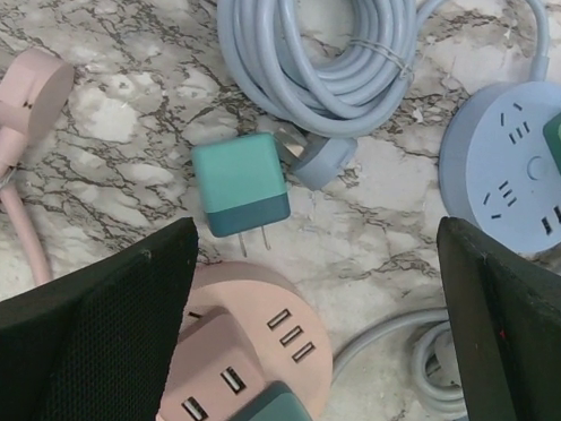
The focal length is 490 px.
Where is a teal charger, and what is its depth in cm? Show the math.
Pixel: (240, 185)
Opposite edges: (232, 140), (251, 227)
Size in pixels = √((251 - 232)² + (227 - 140)²) = 89 px
Actual size ≈ 4.4 cm
Depth = focal length · actual size / size in pixels = 490 · 4.4 / 89 = 24.2 cm
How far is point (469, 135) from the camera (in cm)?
29.1
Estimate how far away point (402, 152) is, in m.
0.301
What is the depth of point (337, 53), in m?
0.279
